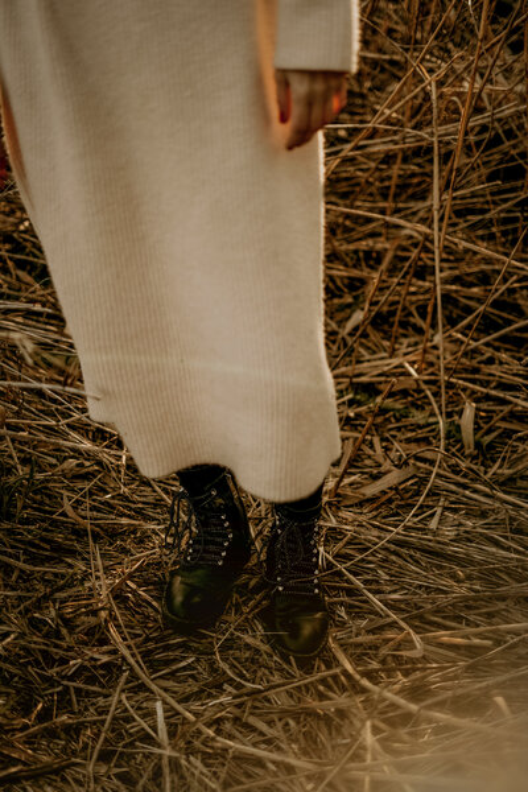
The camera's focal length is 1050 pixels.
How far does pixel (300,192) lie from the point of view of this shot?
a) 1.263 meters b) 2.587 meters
a) 1.263 meters
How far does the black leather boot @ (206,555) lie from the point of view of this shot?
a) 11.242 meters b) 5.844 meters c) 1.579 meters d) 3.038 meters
c) 1.579 meters
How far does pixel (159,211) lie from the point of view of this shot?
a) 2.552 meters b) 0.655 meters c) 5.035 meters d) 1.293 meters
d) 1.293 meters
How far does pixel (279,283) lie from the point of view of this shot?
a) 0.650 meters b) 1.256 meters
b) 1.256 meters
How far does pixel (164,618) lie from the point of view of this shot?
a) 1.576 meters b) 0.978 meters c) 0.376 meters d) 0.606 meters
a) 1.576 meters
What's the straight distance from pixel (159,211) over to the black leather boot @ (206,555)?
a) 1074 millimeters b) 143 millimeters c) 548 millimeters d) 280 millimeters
c) 548 millimeters
